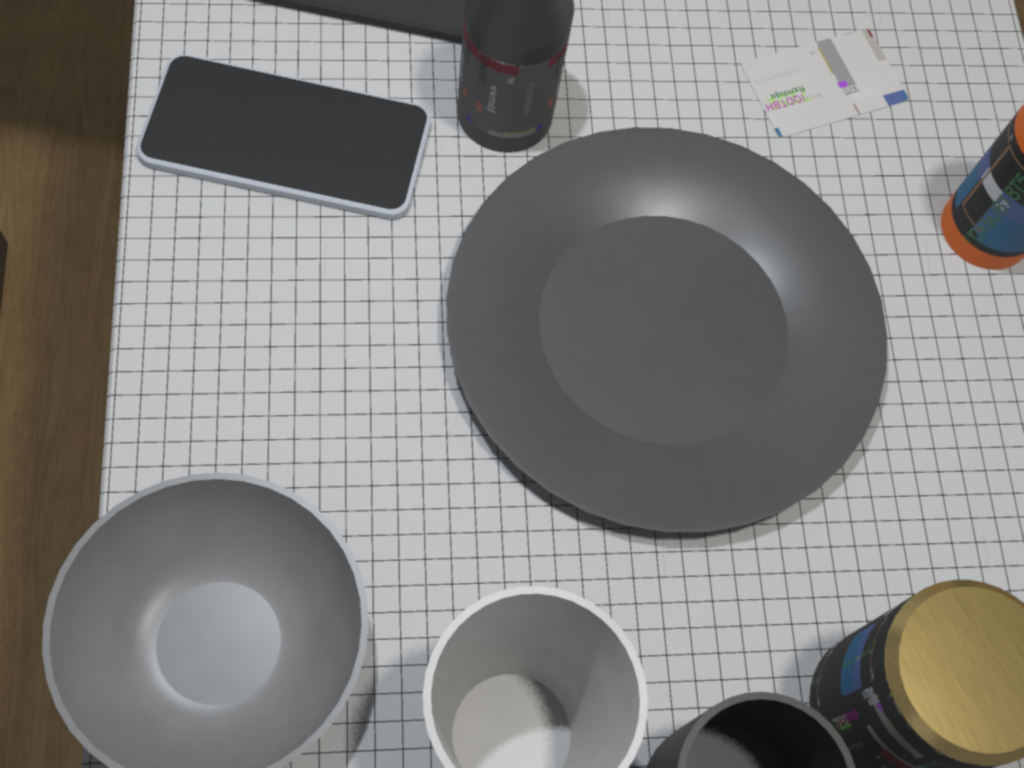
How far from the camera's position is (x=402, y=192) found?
68.9 centimetres

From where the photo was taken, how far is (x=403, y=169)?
2.277 ft

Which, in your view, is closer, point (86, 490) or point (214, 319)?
point (214, 319)

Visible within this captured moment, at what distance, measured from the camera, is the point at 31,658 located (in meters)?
1.279

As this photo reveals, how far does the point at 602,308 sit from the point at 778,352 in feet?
0.313

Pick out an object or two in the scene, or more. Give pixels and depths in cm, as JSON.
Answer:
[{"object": "card", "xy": [824, 82], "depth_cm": 75.0}, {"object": "plate", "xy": [666, 329], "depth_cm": 67.6}]

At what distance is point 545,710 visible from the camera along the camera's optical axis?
59.5 cm

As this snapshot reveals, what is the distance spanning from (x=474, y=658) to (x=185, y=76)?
1.188 ft

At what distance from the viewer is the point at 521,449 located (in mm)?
632

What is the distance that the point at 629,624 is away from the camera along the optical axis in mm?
618

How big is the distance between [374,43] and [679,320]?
9.38 inches

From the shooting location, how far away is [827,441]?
2.129 ft

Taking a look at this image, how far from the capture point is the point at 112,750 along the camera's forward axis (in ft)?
1.777

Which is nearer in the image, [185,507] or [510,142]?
[185,507]

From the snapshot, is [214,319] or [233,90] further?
[233,90]

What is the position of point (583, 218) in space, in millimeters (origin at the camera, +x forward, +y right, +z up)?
(694, 39, 89)

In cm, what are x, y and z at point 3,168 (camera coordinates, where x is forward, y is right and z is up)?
(148.5, -58.7, 24.9)

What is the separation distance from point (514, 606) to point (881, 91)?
411mm
